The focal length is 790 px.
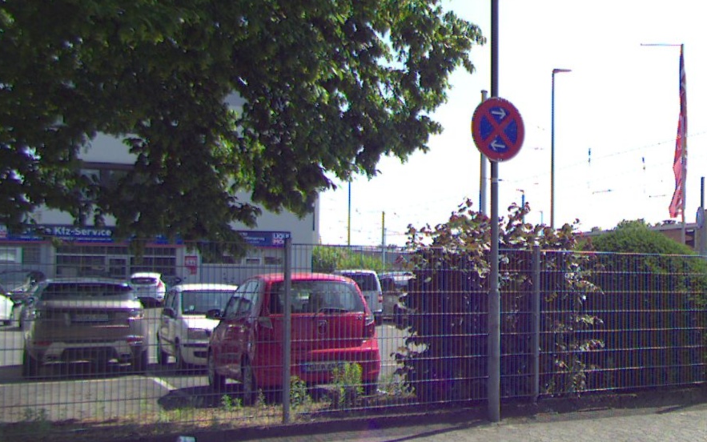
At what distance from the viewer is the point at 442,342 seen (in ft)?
27.4

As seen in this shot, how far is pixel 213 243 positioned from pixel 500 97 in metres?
2.96

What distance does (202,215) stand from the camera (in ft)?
22.7

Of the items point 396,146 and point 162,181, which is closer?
point 162,181

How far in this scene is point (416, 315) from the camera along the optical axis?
845 centimetres

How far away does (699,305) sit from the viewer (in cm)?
874

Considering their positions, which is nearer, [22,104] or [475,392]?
[475,392]

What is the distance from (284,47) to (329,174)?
132cm

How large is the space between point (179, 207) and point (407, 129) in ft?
8.96

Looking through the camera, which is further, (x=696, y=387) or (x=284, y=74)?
(x=696, y=387)

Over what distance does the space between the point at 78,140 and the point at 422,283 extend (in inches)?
175

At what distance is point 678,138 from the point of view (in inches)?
807

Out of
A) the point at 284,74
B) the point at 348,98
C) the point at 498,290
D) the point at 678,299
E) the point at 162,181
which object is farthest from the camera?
the point at 678,299

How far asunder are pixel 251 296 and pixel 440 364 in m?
2.59

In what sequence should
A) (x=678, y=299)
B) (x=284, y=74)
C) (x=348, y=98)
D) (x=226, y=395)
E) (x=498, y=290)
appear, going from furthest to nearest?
(x=226, y=395), (x=678, y=299), (x=498, y=290), (x=348, y=98), (x=284, y=74)

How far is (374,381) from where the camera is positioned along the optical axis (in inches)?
366

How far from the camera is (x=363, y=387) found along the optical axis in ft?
28.0

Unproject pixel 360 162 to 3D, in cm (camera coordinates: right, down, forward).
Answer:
(8, -51, 747)

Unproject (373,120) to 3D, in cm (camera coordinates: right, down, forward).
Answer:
(21, -91, 764)

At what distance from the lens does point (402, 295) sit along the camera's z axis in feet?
28.8

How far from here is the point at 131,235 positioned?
8106mm

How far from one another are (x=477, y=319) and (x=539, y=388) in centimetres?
95

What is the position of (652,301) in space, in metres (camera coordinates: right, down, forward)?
(3.38, 0.87, 8.48)
